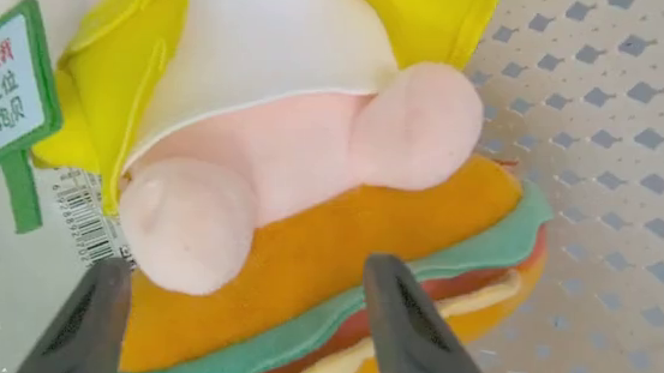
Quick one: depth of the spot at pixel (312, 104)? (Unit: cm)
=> 15.1 centimeters
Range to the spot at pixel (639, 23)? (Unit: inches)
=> 6.2 inches
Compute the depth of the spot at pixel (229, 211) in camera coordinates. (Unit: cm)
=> 13.2 centimeters
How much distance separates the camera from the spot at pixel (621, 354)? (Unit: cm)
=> 17.1 centimeters
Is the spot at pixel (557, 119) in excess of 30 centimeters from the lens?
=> No
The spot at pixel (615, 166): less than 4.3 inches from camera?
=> No
